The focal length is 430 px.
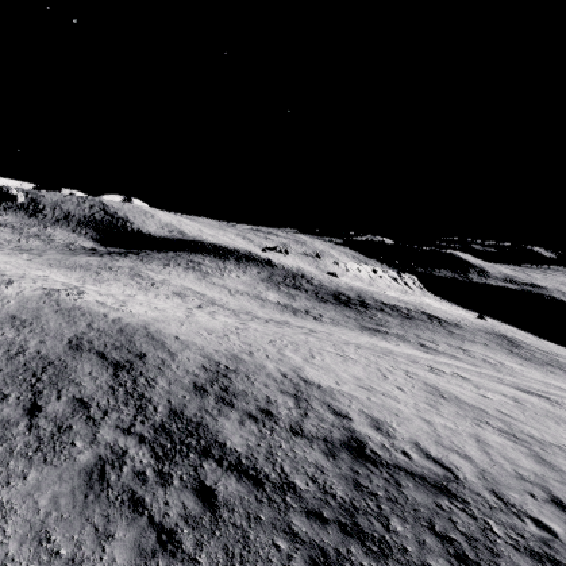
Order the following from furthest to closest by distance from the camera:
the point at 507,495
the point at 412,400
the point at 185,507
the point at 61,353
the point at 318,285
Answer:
the point at 318,285 → the point at 412,400 → the point at 61,353 → the point at 507,495 → the point at 185,507

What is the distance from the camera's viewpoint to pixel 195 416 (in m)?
10.3

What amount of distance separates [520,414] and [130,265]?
49437 mm

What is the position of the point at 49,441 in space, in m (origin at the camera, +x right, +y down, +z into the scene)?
(-4.52, 3.02, 8.24)

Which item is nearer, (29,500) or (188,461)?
(29,500)

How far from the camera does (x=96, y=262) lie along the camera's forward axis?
1964 inches

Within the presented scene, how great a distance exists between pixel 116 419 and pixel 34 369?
2.89 meters

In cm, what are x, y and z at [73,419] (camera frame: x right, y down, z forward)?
(-446, 286, 906)

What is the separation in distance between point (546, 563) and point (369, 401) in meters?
5.58

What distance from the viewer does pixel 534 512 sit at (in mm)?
10143

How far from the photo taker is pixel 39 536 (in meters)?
6.35

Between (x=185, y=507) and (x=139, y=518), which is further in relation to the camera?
(x=185, y=507)

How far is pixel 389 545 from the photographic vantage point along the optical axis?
812cm

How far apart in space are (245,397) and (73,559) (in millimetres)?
6073

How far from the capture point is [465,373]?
948 inches

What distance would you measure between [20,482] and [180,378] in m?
5.20

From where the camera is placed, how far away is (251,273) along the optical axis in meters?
76.1

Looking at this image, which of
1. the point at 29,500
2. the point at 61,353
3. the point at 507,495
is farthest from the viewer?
the point at 61,353

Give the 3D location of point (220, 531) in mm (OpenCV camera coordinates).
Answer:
(-1065, 3971, 7444)

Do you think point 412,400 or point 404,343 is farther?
point 404,343

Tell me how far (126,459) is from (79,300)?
1033 cm

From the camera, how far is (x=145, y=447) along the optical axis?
886cm

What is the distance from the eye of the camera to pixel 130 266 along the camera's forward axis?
54517mm
